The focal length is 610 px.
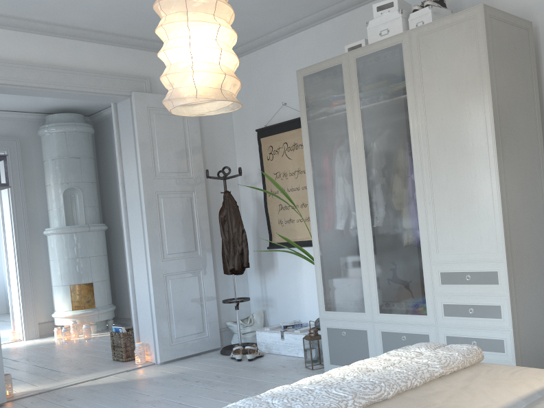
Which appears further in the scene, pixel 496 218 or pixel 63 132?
pixel 63 132

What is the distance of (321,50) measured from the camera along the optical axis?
520 cm

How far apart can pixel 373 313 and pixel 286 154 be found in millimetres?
2006

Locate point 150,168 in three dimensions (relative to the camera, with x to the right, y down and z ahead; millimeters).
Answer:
(-1046, -303, 5291)

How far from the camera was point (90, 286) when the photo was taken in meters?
7.44

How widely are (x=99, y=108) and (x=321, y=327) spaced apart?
4.83m

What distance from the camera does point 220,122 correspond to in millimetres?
5978

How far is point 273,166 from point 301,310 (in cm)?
134

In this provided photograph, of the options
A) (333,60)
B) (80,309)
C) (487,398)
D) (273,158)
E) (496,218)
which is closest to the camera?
(487,398)

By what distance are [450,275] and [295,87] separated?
2523 mm

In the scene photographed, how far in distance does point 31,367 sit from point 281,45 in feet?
12.3

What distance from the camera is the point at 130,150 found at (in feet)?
17.5

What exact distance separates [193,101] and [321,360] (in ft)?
8.78

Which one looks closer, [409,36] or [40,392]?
[409,36]

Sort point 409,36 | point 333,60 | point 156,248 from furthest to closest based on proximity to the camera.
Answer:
point 156,248 > point 333,60 > point 409,36

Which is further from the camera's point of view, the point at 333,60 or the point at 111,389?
the point at 111,389

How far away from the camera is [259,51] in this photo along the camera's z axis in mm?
5758

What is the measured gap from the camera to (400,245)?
21.5ft

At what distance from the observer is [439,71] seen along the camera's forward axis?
3565 mm

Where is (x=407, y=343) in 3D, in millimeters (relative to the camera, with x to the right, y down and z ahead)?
(854, 879, 3783)

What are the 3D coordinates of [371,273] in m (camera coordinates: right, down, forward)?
(0.66, 0.46, 3.97)

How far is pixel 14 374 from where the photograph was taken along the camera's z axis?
5.36 metres

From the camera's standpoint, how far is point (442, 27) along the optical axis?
139 inches
